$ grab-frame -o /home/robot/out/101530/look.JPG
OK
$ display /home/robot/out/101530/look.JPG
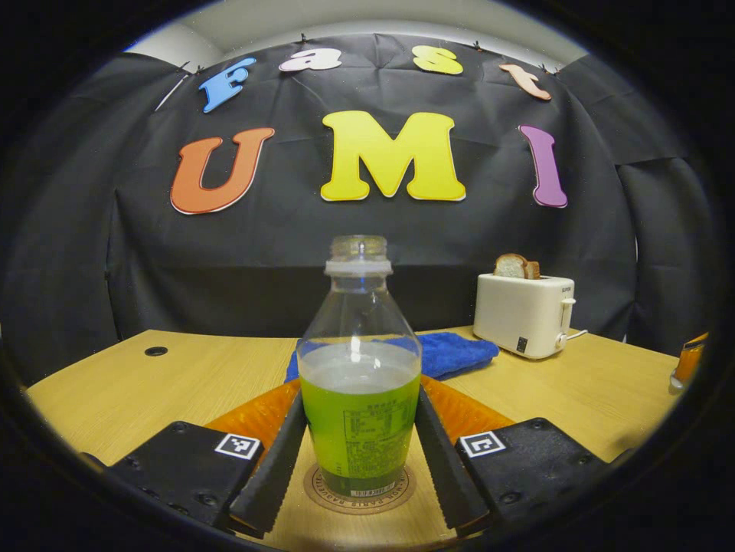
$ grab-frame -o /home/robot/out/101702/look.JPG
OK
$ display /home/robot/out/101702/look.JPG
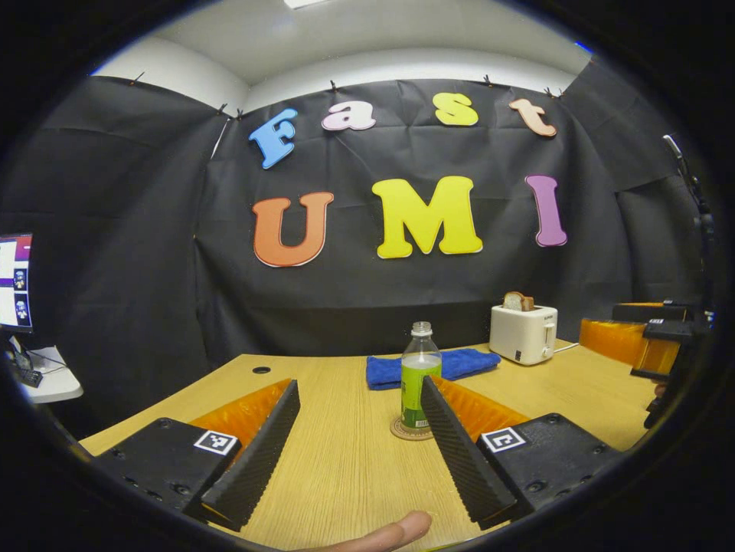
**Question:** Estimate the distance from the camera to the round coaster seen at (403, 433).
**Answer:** 293 mm

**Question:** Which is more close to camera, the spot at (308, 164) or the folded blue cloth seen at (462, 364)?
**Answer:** the folded blue cloth seen at (462, 364)

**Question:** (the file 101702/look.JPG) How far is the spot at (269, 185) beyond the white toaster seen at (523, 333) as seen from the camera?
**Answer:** 288 mm

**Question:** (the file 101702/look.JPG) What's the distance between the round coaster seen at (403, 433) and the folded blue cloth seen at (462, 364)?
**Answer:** 288 mm

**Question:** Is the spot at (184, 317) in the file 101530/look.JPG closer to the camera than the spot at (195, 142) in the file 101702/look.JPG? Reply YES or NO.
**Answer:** YES

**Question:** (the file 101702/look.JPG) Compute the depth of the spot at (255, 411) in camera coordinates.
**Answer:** 99 mm

